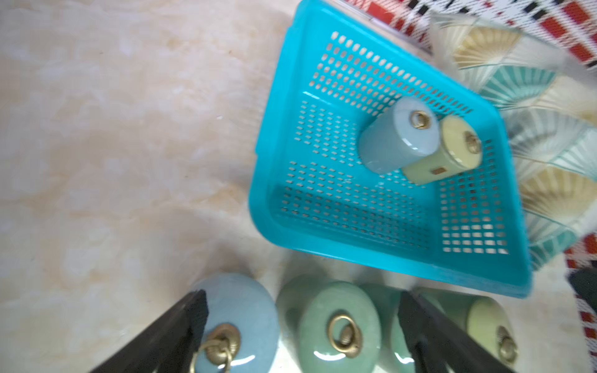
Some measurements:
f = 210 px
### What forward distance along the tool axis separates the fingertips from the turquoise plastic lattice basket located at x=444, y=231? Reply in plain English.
21.4cm from the fingertips.

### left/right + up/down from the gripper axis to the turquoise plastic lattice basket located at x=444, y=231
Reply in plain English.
You'd move 23.8cm right and 13.3cm down.

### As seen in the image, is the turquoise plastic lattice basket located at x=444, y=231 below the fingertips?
No.

